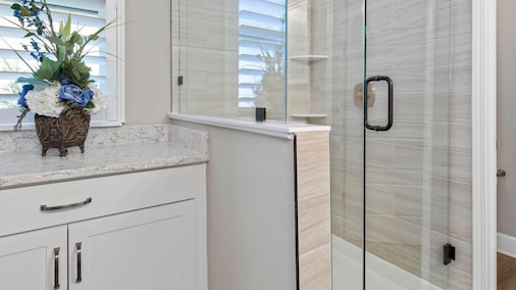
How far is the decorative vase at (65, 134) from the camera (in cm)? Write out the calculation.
Opposite edges: (34, 126), (89, 126)
Real span ≈ 24.1 cm
Span in pixels = 89 − 34 = 55 px
Focal length ≈ 310 px
Depth = focal length × real span / span in pixels = 310 × 24.1 / 55 = 135.8 cm
